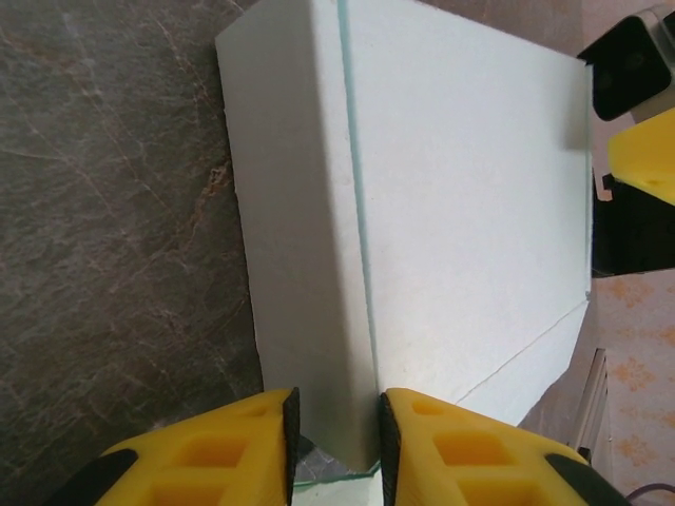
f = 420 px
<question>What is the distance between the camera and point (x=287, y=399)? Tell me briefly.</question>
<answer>Estimated at 8.2 centimeters.</answer>
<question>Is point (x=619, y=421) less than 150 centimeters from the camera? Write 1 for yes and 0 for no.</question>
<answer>1</answer>
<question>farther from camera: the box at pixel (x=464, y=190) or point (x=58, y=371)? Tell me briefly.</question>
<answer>The box at pixel (x=464, y=190), it's more distant.</answer>
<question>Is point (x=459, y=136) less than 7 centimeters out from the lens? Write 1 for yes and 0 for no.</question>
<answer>0</answer>
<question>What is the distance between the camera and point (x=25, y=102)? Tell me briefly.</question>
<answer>Depth: 7.4 centimeters.</answer>
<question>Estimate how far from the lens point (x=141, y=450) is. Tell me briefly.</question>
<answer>Around 6.3 centimeters.</answer>
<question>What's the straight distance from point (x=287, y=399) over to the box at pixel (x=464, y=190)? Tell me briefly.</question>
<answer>The distance is about 7.3 centimeters.</answer>
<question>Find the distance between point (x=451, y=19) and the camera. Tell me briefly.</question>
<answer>Somewhere near 10.6 centimeters.</answer>
